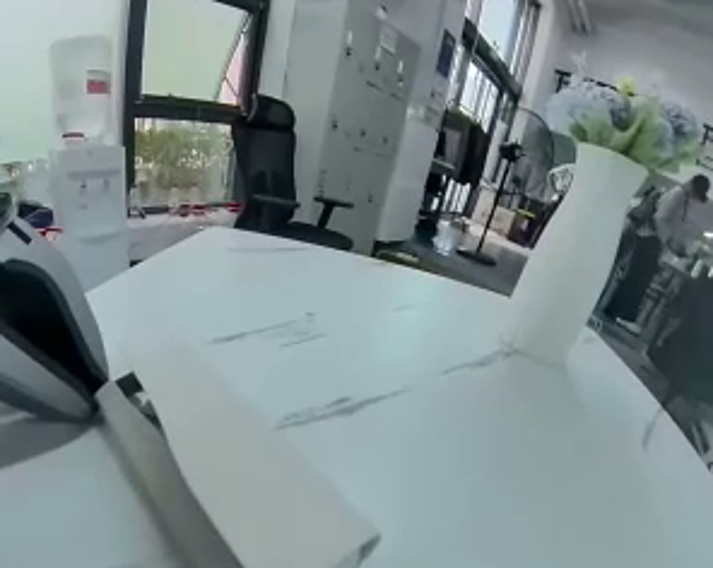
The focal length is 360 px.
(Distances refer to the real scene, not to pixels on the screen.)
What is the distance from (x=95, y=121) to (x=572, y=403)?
6.359 ft

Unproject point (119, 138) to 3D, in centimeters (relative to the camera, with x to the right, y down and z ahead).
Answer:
(-133.1, -95.6, 191.7)

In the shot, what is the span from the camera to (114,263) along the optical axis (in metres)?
1.624

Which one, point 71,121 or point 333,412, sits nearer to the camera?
point 333,412

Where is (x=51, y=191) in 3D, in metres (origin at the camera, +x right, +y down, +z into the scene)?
(-1.356, -0.536, 1.376)

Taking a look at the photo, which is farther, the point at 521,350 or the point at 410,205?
the point at 410,205

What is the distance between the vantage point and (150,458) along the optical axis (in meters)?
0.140

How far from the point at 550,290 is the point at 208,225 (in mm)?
2224

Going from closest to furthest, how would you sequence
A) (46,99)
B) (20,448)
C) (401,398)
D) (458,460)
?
1. (20,448)
2. (458,460)
3. (401,398)
4. (46,99)

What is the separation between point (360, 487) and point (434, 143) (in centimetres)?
360.8

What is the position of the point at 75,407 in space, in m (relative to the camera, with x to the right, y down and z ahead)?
(-0.150, 0.059, 0.150)

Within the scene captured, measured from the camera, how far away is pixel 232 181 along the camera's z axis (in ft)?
9.540

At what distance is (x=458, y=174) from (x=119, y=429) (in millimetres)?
4316

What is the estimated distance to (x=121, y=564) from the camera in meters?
0.096

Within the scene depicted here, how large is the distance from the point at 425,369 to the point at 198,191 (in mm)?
2799

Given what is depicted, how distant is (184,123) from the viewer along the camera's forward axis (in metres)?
2.414

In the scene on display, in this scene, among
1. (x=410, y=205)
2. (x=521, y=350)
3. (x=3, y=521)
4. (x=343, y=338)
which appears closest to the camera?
(x=3, y=521)

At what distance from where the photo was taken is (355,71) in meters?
2.379

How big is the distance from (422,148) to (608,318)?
88.74 inches

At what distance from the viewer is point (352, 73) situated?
7.777ft

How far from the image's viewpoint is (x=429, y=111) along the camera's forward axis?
3283mm

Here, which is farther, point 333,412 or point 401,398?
point 401,398

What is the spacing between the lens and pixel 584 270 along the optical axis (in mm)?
382
